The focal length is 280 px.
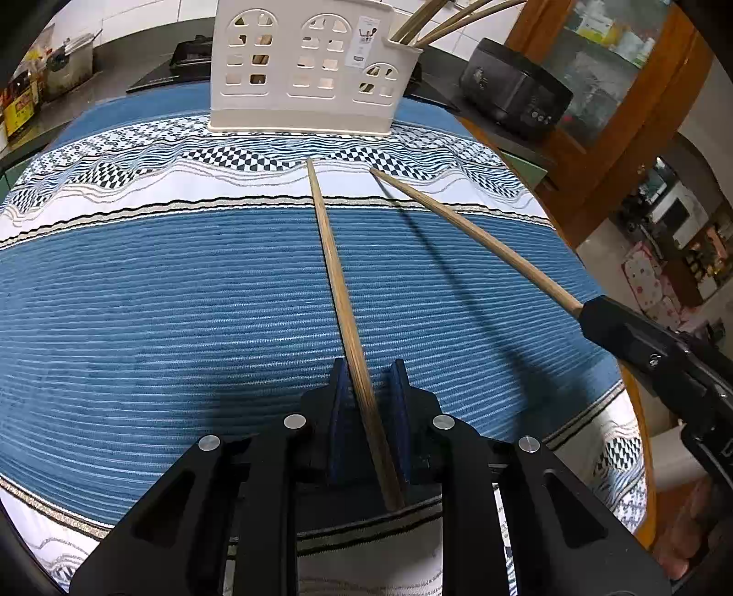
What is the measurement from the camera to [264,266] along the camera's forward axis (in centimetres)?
14.4

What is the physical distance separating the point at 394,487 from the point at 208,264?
0.14 m

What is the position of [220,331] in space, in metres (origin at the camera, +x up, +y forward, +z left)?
(-0.016, 0.119, 0.070)

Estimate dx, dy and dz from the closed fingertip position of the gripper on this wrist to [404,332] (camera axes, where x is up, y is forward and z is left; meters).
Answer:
(0.016, 0.017, -0.019)

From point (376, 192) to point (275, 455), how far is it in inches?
7.46

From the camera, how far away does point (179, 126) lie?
201 millimetres

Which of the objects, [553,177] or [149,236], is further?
[553,177]

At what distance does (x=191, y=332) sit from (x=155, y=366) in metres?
0.03

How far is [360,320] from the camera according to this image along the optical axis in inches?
5.67

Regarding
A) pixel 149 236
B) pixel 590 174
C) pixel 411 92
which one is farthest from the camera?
pixel 590 174

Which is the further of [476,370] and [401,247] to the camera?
[401,247]

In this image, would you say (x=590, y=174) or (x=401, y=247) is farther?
(x=590, y=174)

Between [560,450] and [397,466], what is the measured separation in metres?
0.12

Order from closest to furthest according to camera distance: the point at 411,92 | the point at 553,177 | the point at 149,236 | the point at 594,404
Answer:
the point at 149,236
the point at 594,404
the point at 411,92
the point at 553,177

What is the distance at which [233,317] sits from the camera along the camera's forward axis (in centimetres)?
12.5

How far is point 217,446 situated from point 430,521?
103 millimetres

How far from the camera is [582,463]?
13.3 cm

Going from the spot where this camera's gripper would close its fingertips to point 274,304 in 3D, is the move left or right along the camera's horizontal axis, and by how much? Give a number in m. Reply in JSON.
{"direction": "left", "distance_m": 0.047}

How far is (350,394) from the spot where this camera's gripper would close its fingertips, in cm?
1.5

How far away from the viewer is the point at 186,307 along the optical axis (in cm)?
11.9

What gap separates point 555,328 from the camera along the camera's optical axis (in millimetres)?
186

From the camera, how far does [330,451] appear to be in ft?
0.23

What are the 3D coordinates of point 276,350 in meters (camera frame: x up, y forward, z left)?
(-0.025, 0.123, 0.042)

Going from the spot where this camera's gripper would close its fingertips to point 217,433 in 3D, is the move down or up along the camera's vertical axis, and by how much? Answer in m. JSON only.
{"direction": "down", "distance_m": 0.022}

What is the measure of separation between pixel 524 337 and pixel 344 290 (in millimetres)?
125

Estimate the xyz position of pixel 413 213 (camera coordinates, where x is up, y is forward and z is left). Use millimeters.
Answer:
(62, 203, -33)

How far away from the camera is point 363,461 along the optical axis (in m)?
0.11
